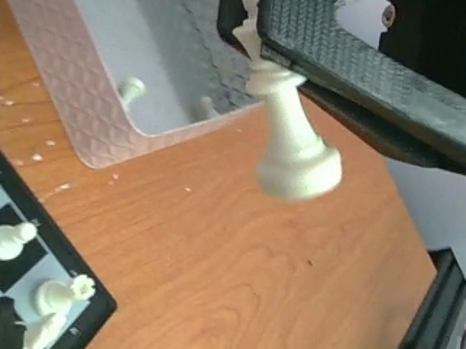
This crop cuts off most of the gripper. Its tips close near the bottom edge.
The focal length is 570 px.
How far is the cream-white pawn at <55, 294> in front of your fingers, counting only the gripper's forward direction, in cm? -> In the pointing direction, the distance still to close between the jaws and the cream-white pawn at <55, 294> is 13.1 cm.
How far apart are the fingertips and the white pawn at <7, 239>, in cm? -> Distance from the claw tips to the white pawn at <7, 239> is estimated at 19.1 cm.
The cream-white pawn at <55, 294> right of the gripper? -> No
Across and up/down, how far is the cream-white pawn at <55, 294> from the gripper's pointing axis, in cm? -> The alignment correction needed for the cream-white pawn at <55, 294> in the tool frame is 8.9 cm left and 10.6 cm down.
